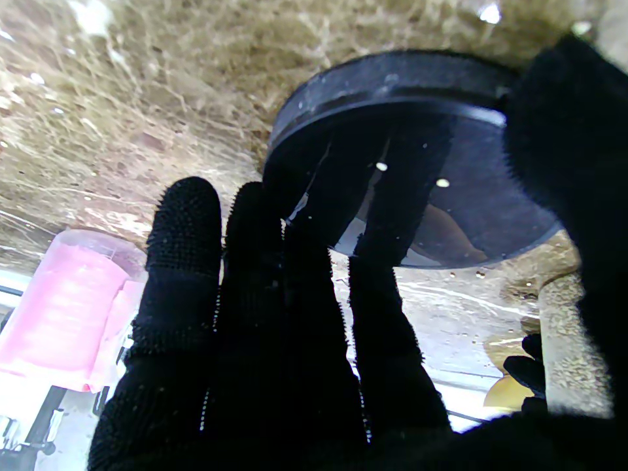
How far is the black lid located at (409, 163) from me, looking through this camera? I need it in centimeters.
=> 8.6 centimeters.
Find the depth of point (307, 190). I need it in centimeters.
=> 10.4 centimeters.
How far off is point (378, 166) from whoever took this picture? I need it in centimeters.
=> 8.9 centimeters.
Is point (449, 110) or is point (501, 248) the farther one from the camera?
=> Point (501, 248).
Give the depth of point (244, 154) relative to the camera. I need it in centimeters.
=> 11.6 centimeters.
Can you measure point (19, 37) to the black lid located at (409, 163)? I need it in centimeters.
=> 10.4 centimeters.
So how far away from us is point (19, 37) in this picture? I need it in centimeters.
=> 9.3 centimeters.
